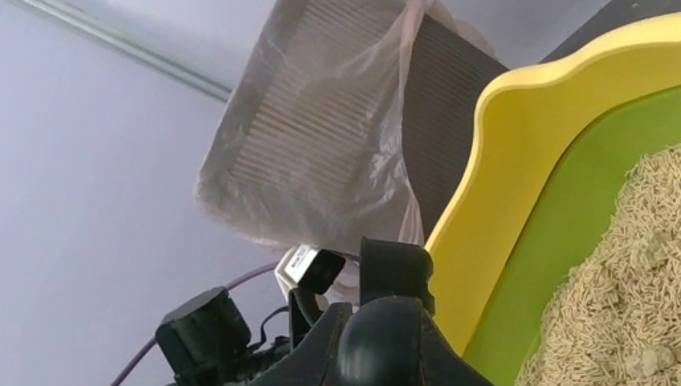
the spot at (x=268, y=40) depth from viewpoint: 17 in
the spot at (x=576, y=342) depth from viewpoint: 13 in
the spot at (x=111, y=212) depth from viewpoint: 39 in
